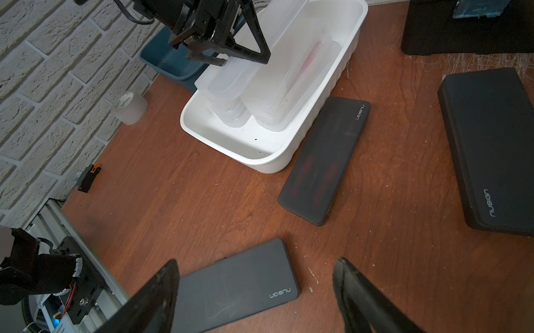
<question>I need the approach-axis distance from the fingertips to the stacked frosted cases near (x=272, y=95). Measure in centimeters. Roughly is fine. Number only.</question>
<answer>25</answer>
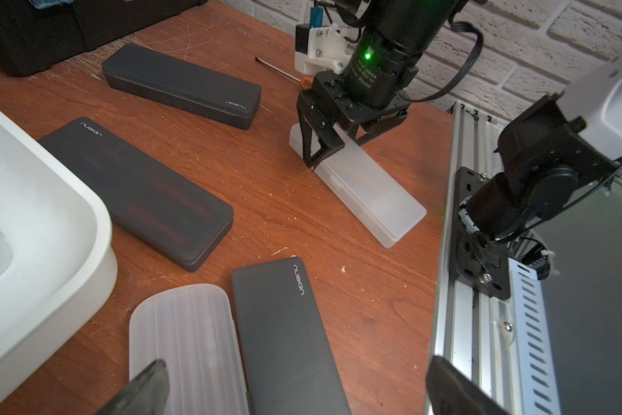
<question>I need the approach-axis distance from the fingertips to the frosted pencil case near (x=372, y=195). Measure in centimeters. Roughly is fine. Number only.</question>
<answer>24</answer>
